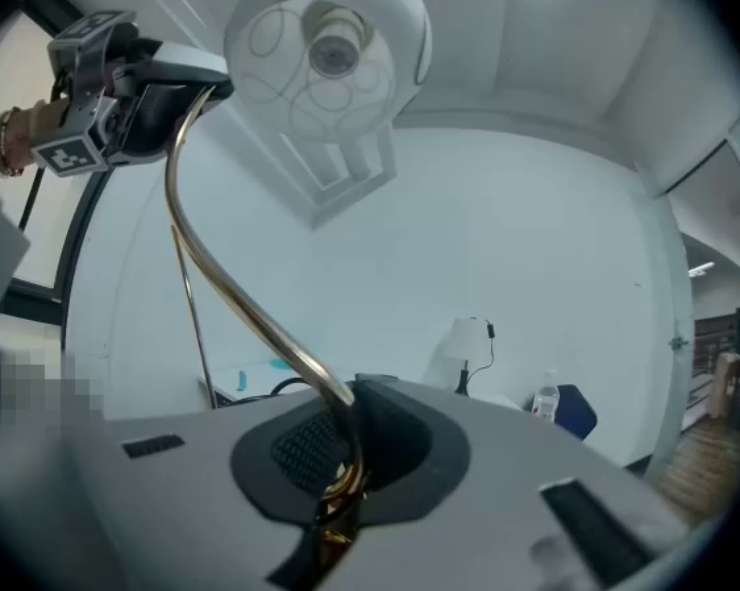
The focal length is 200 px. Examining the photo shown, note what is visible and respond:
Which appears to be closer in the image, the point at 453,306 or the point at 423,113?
the point at 453,306

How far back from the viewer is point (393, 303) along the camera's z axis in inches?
40.40

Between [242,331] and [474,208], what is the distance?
1334 mm

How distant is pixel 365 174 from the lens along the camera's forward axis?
1.158 m

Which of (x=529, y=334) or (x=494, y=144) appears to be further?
(x=494, y=144)

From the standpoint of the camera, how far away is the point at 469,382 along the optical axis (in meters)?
0.887

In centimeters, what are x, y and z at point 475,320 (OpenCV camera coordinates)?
(43.7, 10.7, 77.4)

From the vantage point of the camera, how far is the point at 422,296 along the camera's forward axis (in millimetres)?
1001

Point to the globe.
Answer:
(328, 55)

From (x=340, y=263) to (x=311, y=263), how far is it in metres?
0.192

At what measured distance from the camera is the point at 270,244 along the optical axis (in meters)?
0.885

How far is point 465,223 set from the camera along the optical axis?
3.298 feet

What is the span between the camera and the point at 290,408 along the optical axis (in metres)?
0.072

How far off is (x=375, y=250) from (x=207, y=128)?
3.197ft

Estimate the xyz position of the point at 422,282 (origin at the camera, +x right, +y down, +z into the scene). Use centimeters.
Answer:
(26.9, -6.6, 101.0)

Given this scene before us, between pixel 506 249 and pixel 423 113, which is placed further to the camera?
pixel 423 113

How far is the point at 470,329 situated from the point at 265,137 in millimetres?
1286

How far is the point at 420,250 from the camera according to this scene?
103.6 cm
